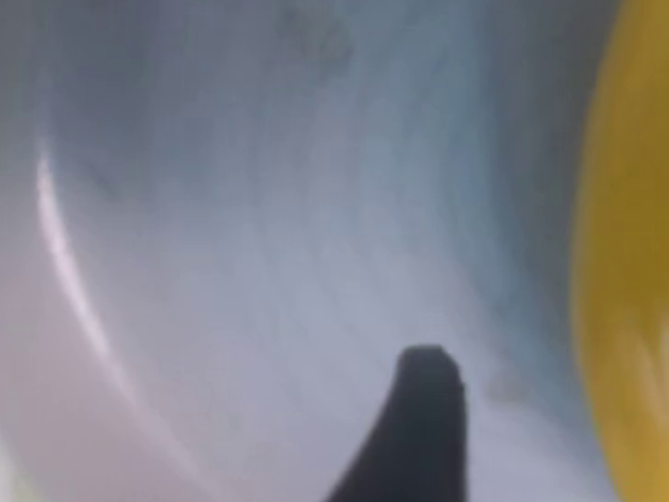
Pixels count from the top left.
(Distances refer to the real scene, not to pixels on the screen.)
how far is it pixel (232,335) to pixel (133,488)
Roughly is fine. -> 0.03 m
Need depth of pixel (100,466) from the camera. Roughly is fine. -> 0.19 m
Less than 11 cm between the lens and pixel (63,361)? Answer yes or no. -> No
